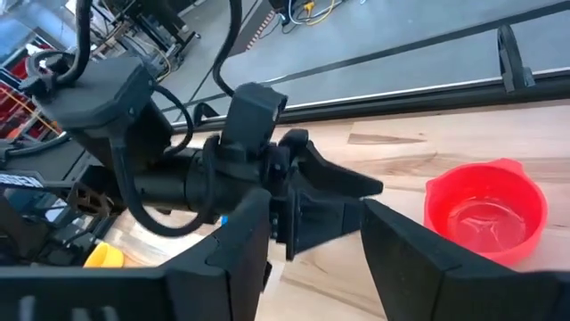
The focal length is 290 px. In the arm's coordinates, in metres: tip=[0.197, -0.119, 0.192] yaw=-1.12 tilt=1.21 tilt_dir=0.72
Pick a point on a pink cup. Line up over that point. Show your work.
Pink cup: at (485, 209)
Where the gripper would land: below the image
Error right in the image ≈ 0.066 m
Error up in the image ≈ 0.088 m
Image right, in the arm's axes = (cos(yaw), sin(yaw)) = (cos(-1.12), sin(-1.12)) = (0.436, -0.900)
Image up, in the arm's axes = (-sin(yaw), cos(yaw)) = (0.900, 0.436)
Move = error right * image right + error up * image up = 0.066 * (0.436, -0.900) + 0.088 * (0.900, 0.436) = (0.108, -0.021) m
New position = tip + move = (0.197, -0.119) + (0.108, -0.021) = (0.305, -0.140) m
Length of the move = sqrt(0.108^2 + (-0.021)^2) = 0.110 m
Lined up before moving (within 0.02 m)? 0.110 >= 0.02, so no
